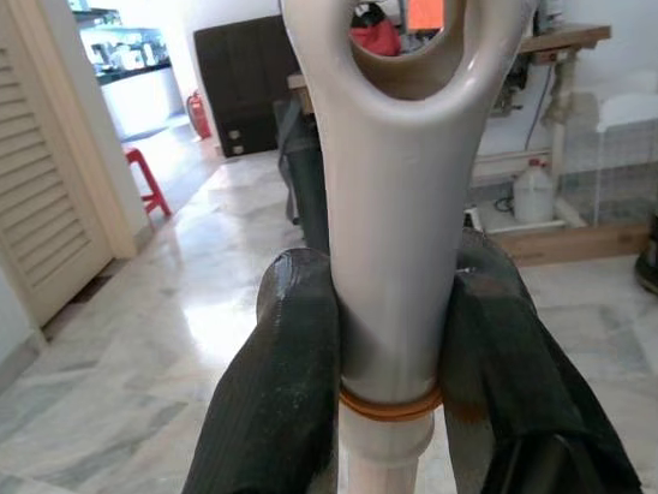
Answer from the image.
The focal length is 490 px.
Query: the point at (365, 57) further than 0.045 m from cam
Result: Yep.
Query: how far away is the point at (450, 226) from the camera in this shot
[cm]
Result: It's 7.2 cm away.
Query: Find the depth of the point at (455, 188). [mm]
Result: I'd say 68 mm.
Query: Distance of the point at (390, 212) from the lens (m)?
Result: Its depth is about 0.068 m.
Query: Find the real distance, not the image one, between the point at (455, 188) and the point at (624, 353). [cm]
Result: Around 127.3 cm.
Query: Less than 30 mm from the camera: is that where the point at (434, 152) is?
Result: Nope.
